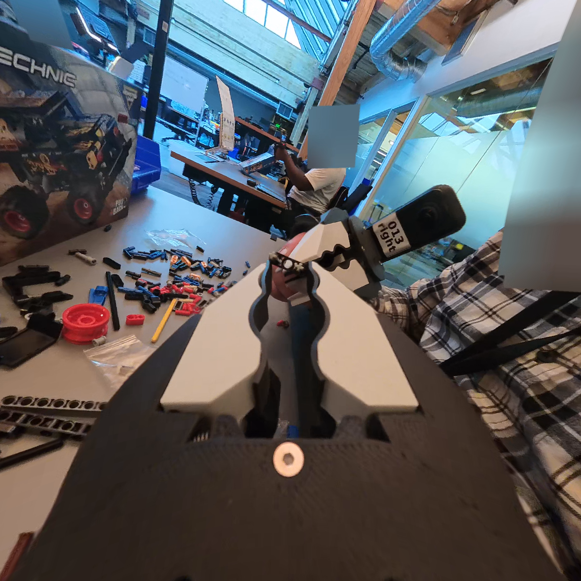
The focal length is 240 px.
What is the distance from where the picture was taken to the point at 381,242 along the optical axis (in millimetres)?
266

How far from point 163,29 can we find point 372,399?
5.520ft

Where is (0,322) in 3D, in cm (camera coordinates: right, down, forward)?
(-22.7, 2.5, 19.0)

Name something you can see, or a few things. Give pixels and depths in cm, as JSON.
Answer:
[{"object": "red wheel hub", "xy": [85, 323], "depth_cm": 20.2}, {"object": "grey table", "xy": [195, 217], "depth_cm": 55.8}, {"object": "phone", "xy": [22, 346], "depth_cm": 18.0}, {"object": "yellow axle", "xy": [163, 320], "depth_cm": 25.4}, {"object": "small black Lego beam", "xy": [287, 263], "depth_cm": 14.6}]

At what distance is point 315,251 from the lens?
6.57 inches

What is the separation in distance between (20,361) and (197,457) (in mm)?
210

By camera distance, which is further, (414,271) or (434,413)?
(414,271)

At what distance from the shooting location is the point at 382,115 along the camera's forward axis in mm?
4628

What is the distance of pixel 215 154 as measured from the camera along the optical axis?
2287mm

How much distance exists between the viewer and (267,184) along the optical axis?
2049 mm

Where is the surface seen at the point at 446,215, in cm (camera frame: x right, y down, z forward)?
(13.5, -6.5, 21.1)

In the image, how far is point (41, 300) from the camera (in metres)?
0.211

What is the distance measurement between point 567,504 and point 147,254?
45.7cm

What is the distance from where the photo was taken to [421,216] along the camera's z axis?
0.742 ft

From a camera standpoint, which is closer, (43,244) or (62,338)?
(62,338)

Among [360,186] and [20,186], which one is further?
[360,186]

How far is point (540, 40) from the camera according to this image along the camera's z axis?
79.41 inches

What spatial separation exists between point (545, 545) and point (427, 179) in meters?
3.598
